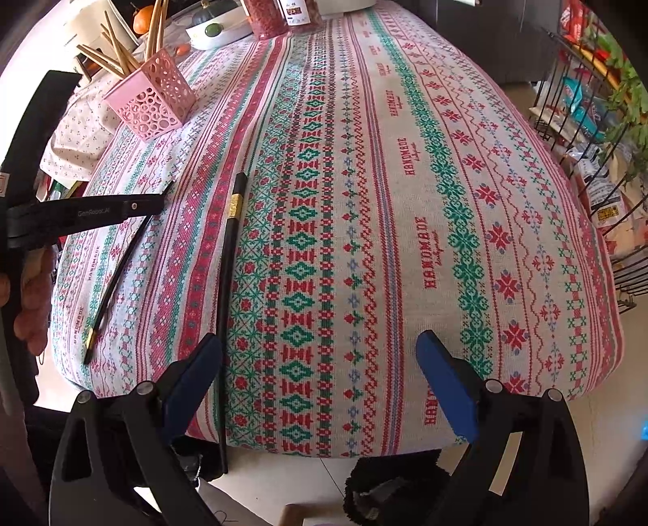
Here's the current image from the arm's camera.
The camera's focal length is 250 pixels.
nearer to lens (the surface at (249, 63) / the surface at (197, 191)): The surface at (197, 191)
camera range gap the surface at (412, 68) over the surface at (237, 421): 80 millimeters
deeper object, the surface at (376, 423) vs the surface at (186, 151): The surface at (186, 151)
